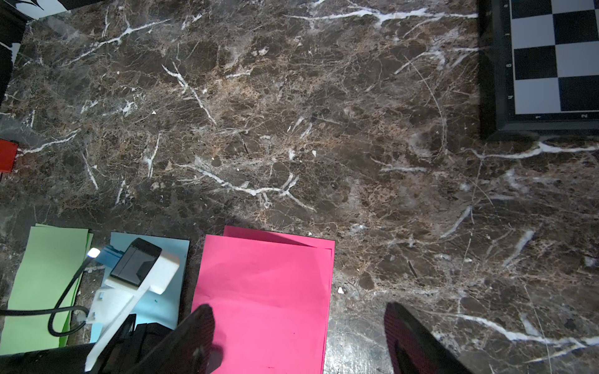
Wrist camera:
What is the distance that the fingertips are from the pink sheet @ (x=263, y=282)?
roughly 0.146 m
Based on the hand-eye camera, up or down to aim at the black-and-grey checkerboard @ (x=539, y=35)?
up
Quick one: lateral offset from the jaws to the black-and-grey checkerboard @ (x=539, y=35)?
right by 0.237 m
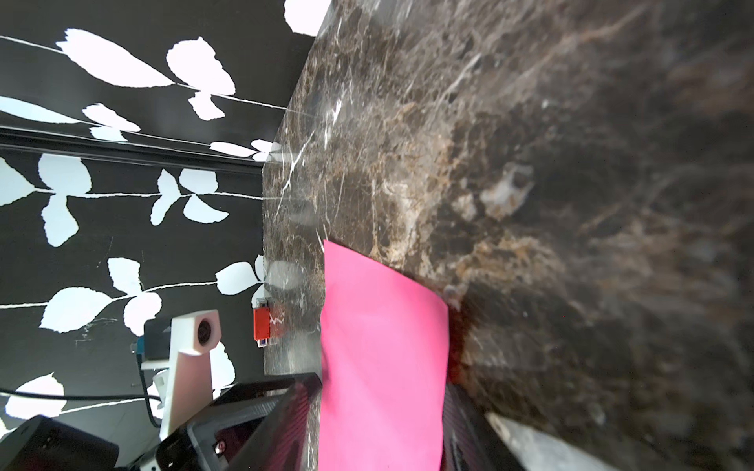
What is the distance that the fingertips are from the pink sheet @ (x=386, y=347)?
roughly 0.041 m
